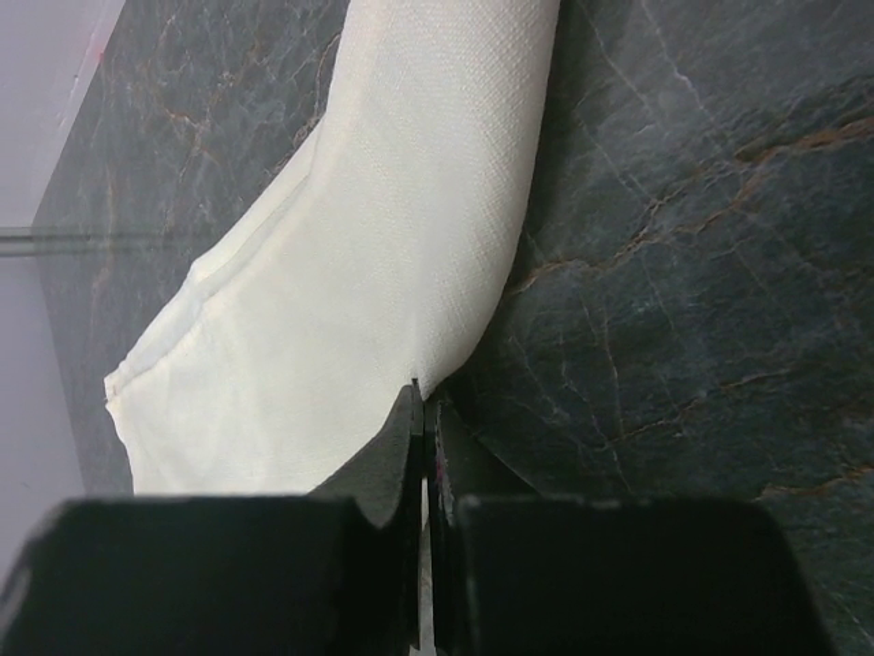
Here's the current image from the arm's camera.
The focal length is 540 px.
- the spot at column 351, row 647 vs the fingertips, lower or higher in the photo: lower
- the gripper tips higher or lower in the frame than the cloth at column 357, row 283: lower
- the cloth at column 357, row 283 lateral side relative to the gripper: left
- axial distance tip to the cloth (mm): 36
